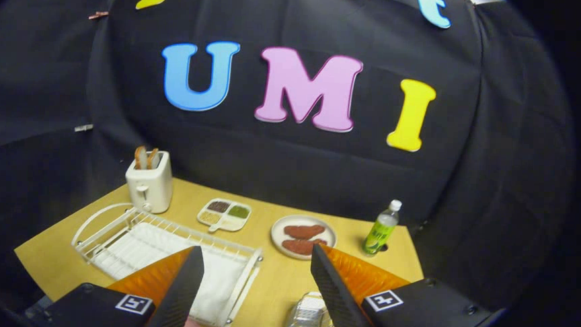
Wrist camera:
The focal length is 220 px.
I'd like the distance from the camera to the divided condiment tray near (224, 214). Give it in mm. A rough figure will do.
660 mm

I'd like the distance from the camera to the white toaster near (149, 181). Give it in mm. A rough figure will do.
544 mm

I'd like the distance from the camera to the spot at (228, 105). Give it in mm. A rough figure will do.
757 mm

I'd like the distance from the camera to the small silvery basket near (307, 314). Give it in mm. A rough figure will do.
343 mm

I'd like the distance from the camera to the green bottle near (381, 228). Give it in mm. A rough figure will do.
532 mm

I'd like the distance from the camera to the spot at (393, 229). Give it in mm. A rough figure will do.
532 mm

